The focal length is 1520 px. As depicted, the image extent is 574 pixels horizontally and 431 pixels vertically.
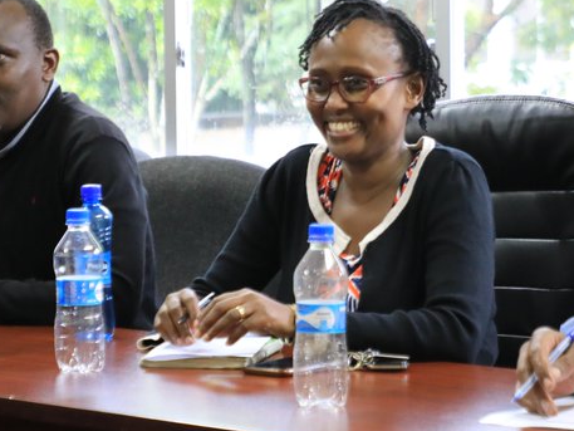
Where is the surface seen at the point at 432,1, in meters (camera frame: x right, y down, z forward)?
(0.46, -0.67, 4.78)

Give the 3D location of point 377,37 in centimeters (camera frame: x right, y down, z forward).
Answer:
(16, -32, 273)

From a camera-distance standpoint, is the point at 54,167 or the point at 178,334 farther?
the point at 54,167

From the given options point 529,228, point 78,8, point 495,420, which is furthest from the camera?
point 78,8

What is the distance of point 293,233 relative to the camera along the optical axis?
9.26ft

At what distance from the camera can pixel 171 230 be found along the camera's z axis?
3.54m

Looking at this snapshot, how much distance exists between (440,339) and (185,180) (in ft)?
4.14

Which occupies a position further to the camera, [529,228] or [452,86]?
[452,86]

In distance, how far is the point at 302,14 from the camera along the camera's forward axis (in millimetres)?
5124

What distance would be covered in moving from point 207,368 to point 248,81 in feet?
9.80

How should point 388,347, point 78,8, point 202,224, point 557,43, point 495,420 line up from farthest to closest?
point 78,8 → point 557,43 → point 202,224 → point 388,347 → point 495,420

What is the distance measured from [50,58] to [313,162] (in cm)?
74

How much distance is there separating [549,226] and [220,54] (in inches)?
104

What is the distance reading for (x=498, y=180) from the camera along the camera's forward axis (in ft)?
9.62

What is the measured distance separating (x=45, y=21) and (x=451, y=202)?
3.58 feet

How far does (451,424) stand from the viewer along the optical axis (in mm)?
1896

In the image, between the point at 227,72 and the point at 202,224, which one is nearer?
the point at 202,224

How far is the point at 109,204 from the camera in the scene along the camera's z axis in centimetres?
298

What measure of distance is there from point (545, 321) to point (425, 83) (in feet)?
1.63

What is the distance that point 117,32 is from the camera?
5.50 metres

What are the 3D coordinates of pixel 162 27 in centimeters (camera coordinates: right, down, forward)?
(-44, -66, 539)

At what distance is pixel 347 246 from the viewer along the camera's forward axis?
2.68 meters

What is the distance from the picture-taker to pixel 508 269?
9.45 ft
